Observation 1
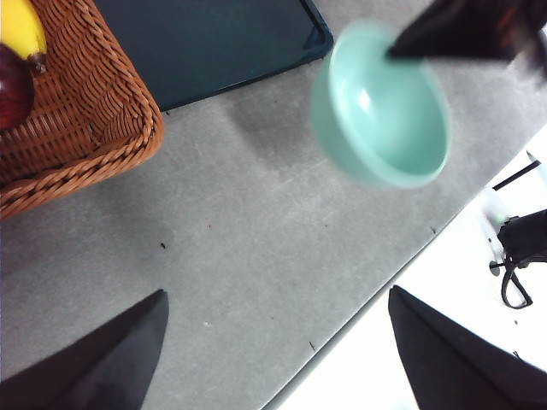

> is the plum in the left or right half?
Left
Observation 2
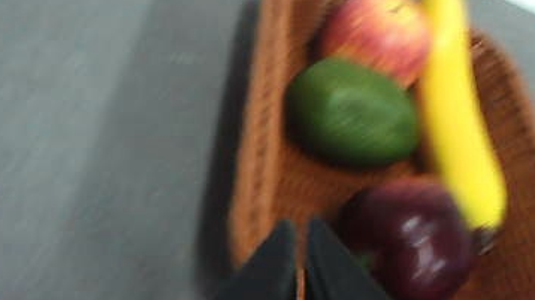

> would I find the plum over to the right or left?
Right
